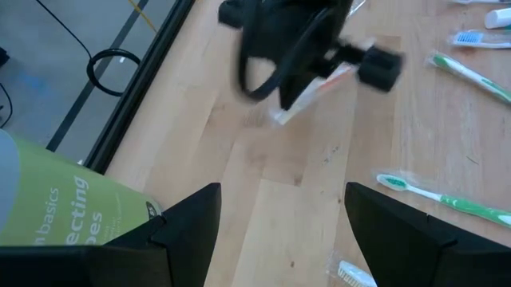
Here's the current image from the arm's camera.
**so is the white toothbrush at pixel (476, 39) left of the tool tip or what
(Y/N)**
N

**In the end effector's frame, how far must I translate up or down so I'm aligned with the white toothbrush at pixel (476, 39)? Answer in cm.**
7.3 cm up

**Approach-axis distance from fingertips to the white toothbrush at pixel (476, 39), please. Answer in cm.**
26.7 cm

